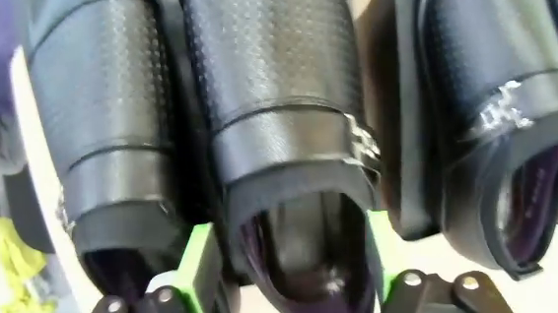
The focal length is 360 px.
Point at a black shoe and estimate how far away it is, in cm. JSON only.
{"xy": [506, 95], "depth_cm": 16.5}
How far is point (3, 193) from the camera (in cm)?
110.6
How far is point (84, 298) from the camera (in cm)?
30.9
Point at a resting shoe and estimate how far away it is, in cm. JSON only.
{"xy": [271, 40], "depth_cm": 14.2}
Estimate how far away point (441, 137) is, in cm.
22.1
